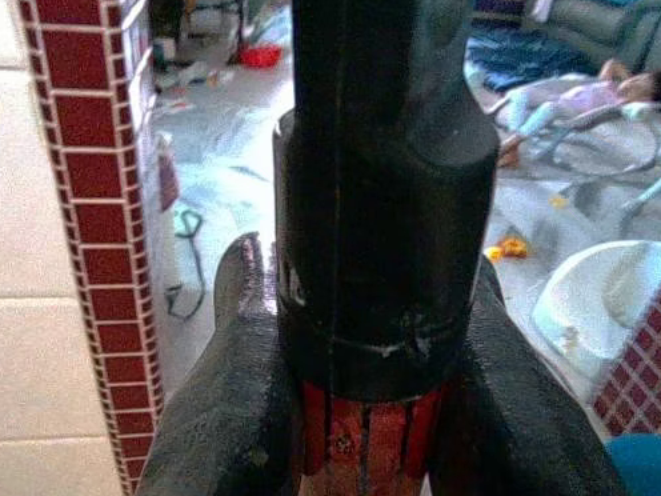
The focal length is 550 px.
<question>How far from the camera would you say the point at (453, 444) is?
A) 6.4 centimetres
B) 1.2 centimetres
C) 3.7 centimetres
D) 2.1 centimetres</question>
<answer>A</answer>
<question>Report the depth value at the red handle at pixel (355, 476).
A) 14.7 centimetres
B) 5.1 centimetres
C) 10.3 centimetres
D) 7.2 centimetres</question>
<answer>D</answer>
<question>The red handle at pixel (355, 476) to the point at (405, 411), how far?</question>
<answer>1.5 centimetres.</answer>
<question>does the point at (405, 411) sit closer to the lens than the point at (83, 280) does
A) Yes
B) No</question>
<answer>A</answer>
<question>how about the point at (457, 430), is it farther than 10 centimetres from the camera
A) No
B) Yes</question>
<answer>A</answer>
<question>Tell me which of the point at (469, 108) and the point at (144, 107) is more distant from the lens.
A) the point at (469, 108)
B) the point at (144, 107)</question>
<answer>B</answer>
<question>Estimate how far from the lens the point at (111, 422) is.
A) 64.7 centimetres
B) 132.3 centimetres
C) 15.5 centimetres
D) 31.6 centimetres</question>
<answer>A</answer>
